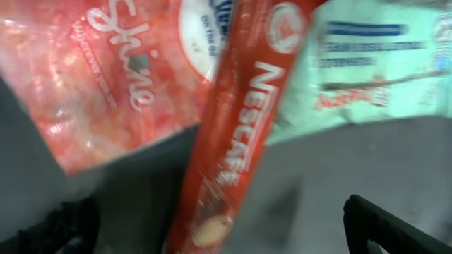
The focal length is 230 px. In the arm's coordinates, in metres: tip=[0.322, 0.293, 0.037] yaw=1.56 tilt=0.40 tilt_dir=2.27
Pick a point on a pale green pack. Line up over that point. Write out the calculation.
Pale green pack: pixel (376, 51)
Going straight down, the gripper lands at: (224, 208)
Gap right in the image: about 0.067 m
Gap up in the image: about 0.065 m
Image right, in the arm's axes = (cos(yaw), sin(yaw)) = (cos(1.56), sin(1.56)) = (0.011, 1.000)
Image up, in the arm's axes = (-sin(yaw), cos(yaw)) = (-1.000, 0.011)
Move = gap right * image right + gap up * image up = 0.067 * (0.011, 1.000) + 0.065 * (-1.000, 0.011) = (-0.064, 0.068) m
Target = tip + move = (0.322, 0.293) + (-0.064, 0.068) = (0.258, 0.361) m
Length of the move = sqrt((-0.064)^2 + 0.068^2) = 0.093 m
Lined up to begin with (within 0.02 m)? 0.093 >= 0.02, so no
